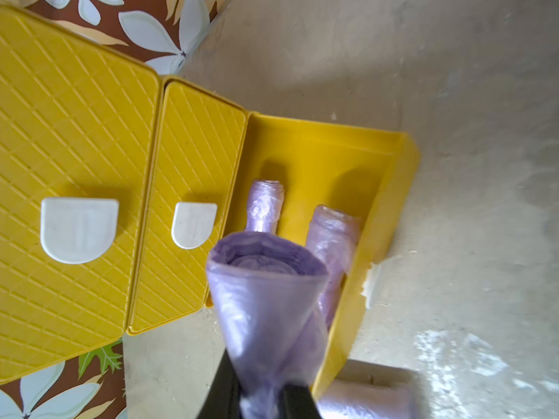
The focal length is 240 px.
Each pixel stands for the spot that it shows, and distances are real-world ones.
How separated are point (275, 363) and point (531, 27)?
0.230 metres

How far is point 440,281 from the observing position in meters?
0.185

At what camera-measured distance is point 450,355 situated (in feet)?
0.595

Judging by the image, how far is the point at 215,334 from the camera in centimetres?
34.8

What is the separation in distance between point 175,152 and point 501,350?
0.247m

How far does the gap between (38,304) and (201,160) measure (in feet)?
0.428

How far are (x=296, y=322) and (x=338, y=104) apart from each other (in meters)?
0.212

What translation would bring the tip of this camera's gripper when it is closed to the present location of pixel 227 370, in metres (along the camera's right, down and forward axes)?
(-0.007, -0.005, -0.025)

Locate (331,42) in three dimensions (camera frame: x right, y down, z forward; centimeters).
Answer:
(5.0, -15.3, 23.7)

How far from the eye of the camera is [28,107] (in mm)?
98

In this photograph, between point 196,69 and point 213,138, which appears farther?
point 196,69

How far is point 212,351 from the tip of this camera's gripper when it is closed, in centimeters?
31.4

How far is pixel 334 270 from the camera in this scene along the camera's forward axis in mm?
190

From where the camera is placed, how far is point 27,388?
1.578 feet

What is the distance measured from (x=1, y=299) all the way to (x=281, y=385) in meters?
0.156

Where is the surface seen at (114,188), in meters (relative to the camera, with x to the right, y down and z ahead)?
(-0.103, -0.012, 0.136)

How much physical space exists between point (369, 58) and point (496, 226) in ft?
0.510

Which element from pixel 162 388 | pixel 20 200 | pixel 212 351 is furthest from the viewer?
pixel 162 388

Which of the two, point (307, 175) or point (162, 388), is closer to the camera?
point (307, 175)

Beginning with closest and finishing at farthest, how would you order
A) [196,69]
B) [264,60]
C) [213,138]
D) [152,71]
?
[152,71] < [213,138] < [264,60] < [196,69]

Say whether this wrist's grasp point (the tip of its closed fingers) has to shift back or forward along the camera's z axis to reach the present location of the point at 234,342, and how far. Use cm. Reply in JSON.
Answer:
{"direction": "back", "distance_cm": 2.7}

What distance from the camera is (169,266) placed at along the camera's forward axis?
18.7 cm

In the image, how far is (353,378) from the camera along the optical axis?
0.222m

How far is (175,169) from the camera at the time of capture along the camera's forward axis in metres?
0.164

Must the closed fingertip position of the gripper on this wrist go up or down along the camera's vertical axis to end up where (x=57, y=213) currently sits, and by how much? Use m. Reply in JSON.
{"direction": "up", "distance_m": 0.048}

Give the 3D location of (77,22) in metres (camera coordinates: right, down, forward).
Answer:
(-0.318, -0.274, 0.337)
